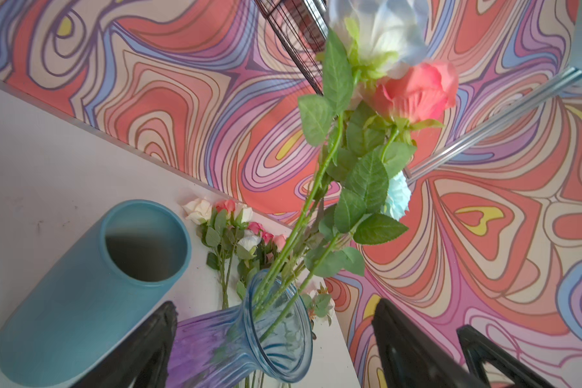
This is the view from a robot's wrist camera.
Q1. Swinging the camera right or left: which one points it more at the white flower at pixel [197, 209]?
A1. left

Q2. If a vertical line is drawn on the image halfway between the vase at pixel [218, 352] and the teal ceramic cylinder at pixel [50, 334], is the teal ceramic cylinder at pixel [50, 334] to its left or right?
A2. left

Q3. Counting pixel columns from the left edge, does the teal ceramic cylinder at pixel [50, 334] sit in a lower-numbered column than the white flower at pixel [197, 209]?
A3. yes

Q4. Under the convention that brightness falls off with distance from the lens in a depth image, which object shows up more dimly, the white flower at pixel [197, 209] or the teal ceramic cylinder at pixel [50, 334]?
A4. the white flower

